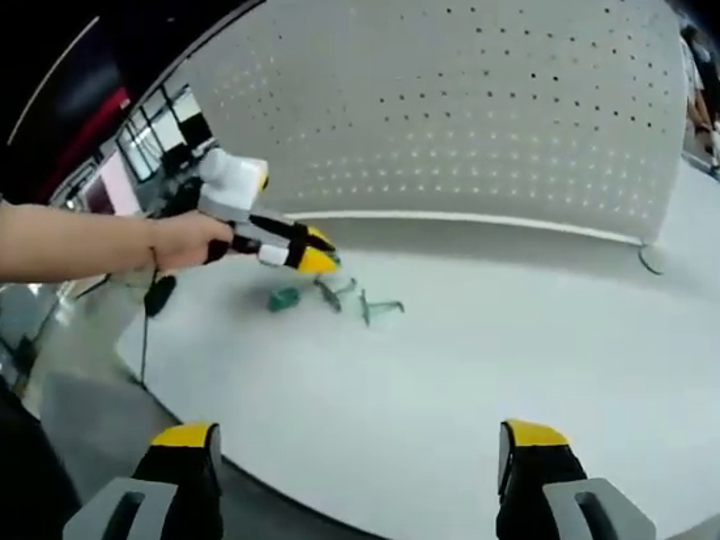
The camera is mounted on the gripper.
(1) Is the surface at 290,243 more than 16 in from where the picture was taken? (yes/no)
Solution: no
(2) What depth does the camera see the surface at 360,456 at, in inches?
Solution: 7.4 in
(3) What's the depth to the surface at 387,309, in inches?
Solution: 11.6 in
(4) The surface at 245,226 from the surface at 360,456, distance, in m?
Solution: 0.257 m
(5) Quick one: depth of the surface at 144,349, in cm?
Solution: 36.3 cm
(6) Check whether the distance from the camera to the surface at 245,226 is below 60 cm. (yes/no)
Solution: yes
